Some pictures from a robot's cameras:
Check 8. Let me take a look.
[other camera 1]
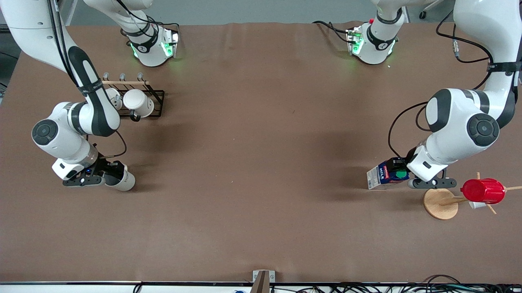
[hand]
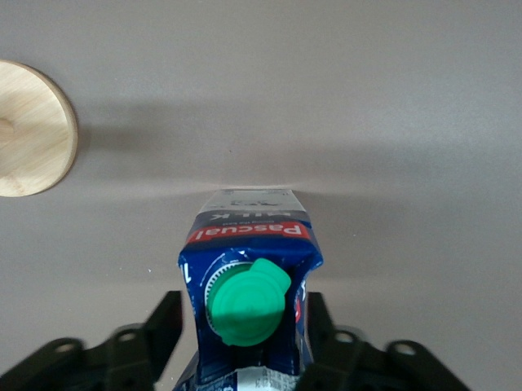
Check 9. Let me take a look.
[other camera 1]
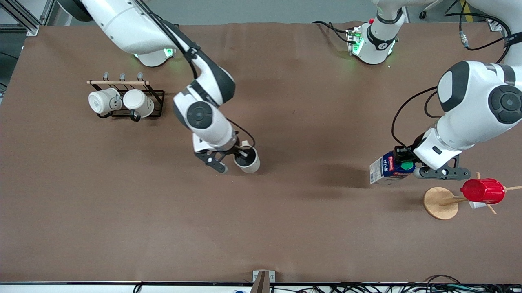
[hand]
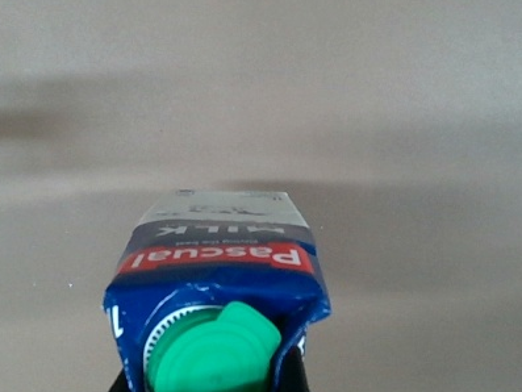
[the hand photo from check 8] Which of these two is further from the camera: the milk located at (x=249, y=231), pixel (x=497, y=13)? pixel (x=497, y=13)
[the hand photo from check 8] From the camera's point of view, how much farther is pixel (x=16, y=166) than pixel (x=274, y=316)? 17.1 cm
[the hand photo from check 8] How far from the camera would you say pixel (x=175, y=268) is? 32.6 cm
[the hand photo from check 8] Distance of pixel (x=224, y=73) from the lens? 29.4 cm
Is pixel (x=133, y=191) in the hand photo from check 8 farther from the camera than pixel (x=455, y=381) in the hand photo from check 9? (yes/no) no
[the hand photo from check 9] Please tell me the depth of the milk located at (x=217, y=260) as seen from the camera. 13.9 cm
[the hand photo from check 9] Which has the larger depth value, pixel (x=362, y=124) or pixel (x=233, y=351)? pixel (x=362, y=124)
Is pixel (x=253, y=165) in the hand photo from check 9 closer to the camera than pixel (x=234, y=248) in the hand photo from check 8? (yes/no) no
